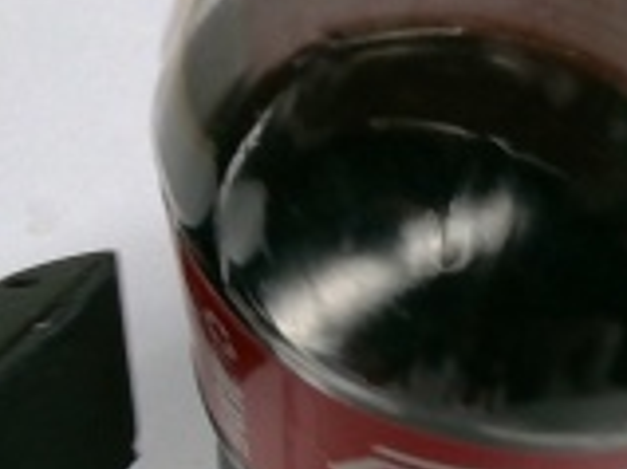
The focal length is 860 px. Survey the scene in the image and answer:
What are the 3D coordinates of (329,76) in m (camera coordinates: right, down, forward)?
(0.001, -0.011, 0.061)

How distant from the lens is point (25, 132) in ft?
0.674

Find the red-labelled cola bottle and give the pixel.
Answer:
(506, 242)

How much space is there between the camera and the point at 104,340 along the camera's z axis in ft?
0.322

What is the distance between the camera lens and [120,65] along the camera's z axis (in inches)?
8.56

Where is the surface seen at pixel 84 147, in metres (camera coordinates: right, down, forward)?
(-0.050, -0.019, 0.203)

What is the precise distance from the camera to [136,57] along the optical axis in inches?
8.64

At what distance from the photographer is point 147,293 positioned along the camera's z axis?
0.181 meters

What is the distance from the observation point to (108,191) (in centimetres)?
19.6

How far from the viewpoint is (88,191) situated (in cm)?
19.6

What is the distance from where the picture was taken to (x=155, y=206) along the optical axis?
0.636 feet
